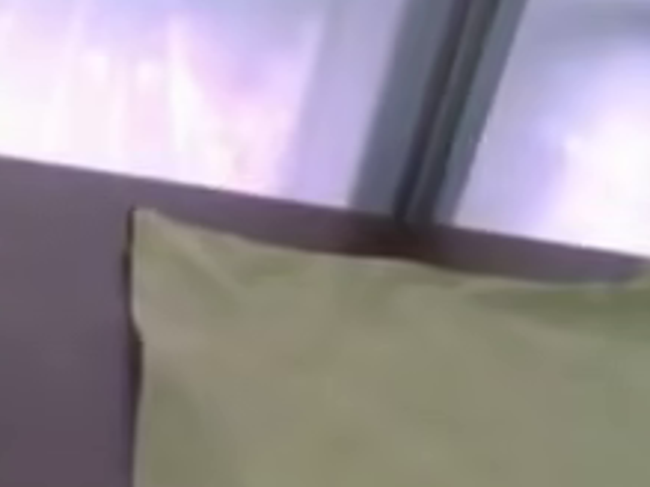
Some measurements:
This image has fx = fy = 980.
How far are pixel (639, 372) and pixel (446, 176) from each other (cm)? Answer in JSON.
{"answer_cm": 34.2}
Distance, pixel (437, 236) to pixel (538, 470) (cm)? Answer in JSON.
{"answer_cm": 25.2}
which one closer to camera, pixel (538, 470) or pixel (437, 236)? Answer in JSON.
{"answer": "pixel (538, 470)"}
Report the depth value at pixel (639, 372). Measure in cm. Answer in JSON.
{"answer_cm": 56.4}
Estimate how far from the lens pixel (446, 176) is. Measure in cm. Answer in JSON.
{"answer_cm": 87.3}
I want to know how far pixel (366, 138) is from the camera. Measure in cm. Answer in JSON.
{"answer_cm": 85.9}
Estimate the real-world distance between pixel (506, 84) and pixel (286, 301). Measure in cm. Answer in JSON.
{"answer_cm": 39.5}
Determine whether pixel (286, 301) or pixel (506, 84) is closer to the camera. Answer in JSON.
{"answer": "pixel (286, 301)"}
